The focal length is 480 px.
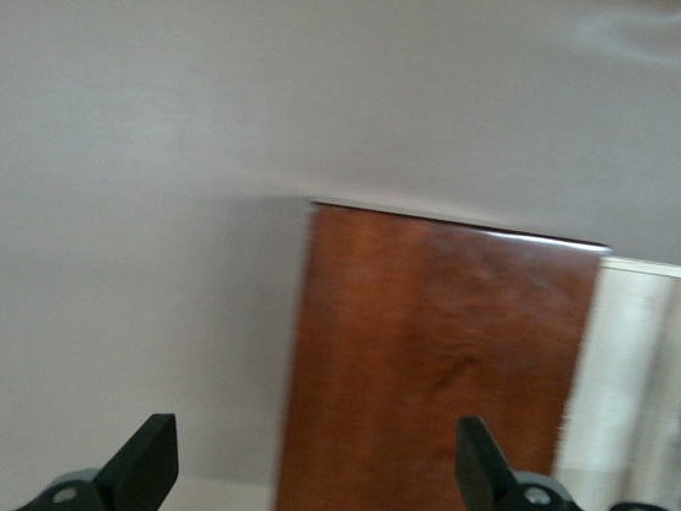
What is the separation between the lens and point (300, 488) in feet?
1.421

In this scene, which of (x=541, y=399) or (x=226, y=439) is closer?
(x=541, y=399)

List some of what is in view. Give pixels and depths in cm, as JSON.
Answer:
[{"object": "drawer", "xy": [655, 378], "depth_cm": 52.6}, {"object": "box", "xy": [442, 402], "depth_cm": 42.3}]

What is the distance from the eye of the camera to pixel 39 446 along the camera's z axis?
652 millimetres

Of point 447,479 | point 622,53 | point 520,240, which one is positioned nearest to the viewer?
point 520,240

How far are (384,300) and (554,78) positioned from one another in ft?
1.301

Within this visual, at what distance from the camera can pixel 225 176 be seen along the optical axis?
0.607 m

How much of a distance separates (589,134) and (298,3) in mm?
402

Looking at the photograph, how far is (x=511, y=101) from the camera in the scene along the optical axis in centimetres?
59.9

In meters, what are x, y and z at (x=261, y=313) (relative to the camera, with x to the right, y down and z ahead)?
(-0.104, 0.077, 0.631)

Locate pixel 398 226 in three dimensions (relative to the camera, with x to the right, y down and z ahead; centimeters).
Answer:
(4.9, -2.4, 40.2)

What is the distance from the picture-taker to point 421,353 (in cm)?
41.7

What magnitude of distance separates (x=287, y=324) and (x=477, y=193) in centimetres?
30.2

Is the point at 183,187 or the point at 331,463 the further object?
the point at 183,187

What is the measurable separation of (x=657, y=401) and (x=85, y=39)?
2.622 feet

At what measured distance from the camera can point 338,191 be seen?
2.004ft

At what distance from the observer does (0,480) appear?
658 mm

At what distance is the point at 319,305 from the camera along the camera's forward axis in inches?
16.15
